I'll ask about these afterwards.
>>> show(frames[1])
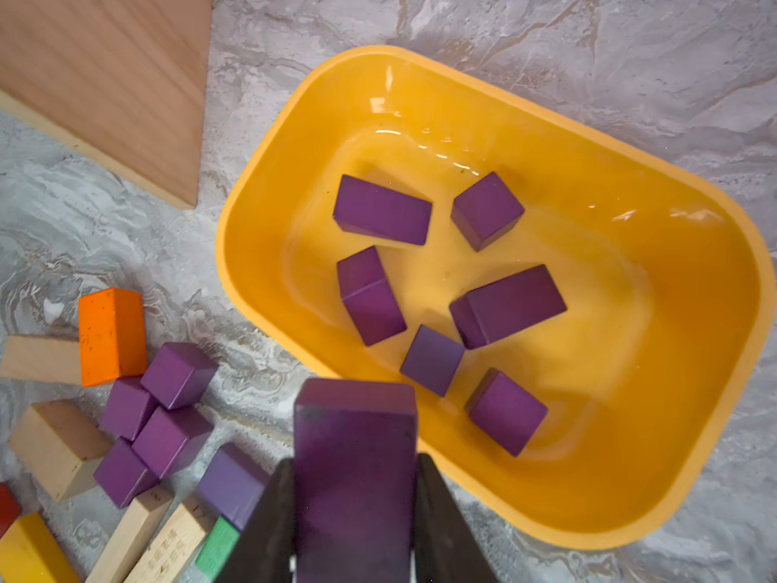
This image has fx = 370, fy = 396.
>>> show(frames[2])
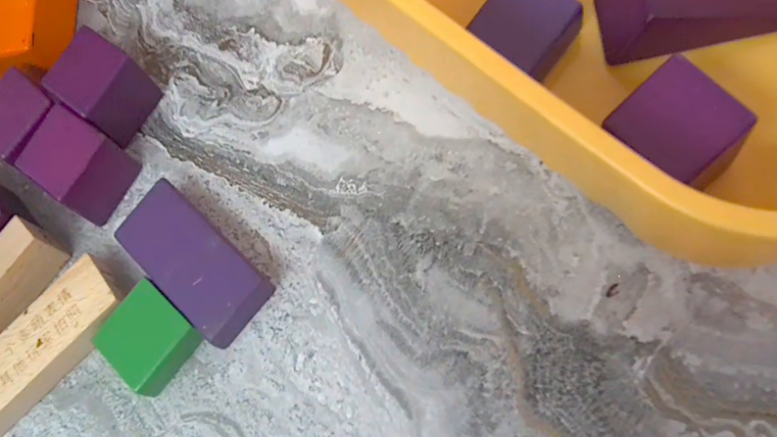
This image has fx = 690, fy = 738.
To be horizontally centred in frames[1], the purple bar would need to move left.
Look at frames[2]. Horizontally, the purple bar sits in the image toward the left.
